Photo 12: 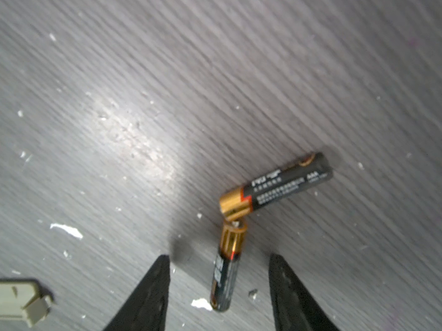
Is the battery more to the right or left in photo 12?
right
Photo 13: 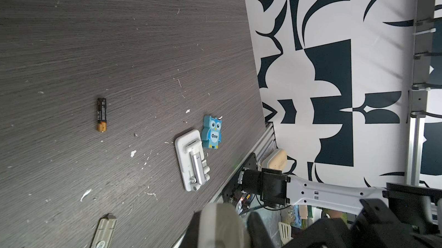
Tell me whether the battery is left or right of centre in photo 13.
left
